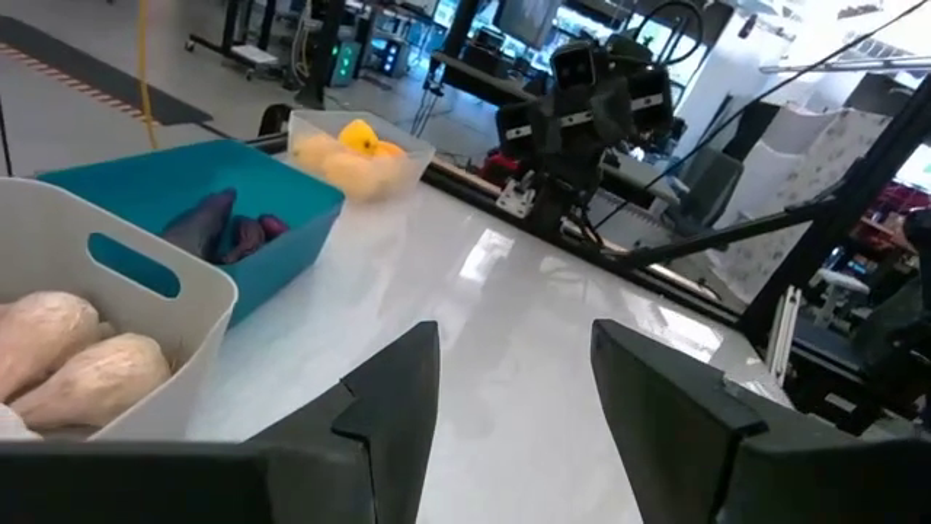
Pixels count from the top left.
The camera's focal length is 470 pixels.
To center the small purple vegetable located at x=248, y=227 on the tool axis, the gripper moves 8 in left and 2 in down.
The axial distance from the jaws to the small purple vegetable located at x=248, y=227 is 11 in.
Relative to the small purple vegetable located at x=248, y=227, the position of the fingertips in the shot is lower.
